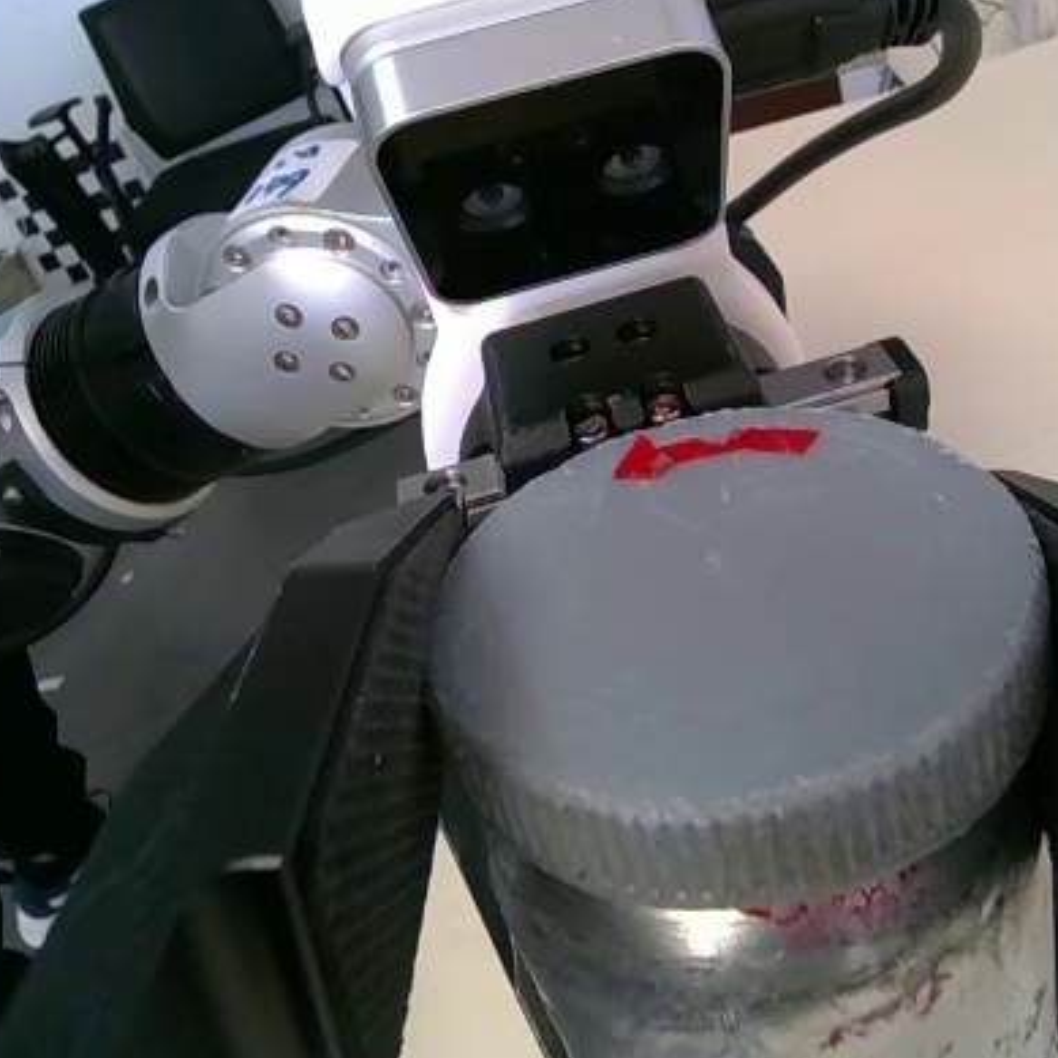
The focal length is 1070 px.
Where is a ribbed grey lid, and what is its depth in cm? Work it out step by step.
Position in the image: (743, 678)
Edge pixels: (436, 659), (1045, 659)
Size in the image = 1045 - 436 = 609 px
Actual size: about 4.6 cm
Depth = focal length * actual size / size in the image = 1070 * 4.6 / 609 = 8.1 cm
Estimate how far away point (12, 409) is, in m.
0.242
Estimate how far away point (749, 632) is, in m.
0.079
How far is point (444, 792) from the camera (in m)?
0.086
